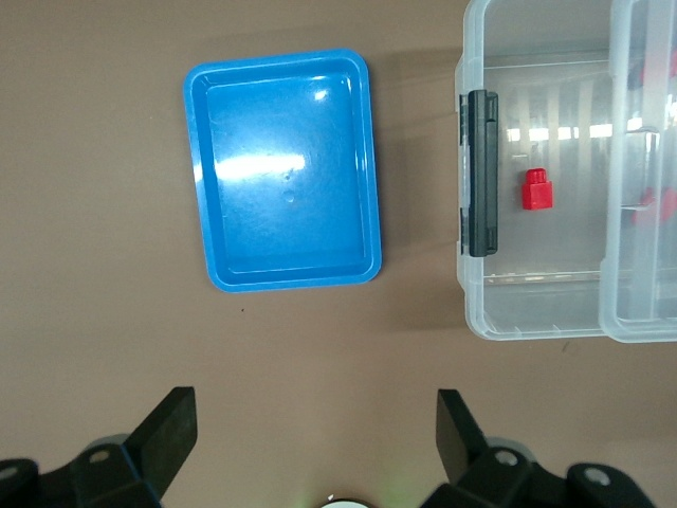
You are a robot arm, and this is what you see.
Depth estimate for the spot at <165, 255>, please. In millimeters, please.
644 millimeters
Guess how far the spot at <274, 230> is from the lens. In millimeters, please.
633 millimeters
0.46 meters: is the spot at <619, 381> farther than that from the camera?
Yes
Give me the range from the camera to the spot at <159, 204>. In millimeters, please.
631 millimeters
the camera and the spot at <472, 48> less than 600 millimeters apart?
Yes
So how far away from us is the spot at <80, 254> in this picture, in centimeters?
64.8 centimeters
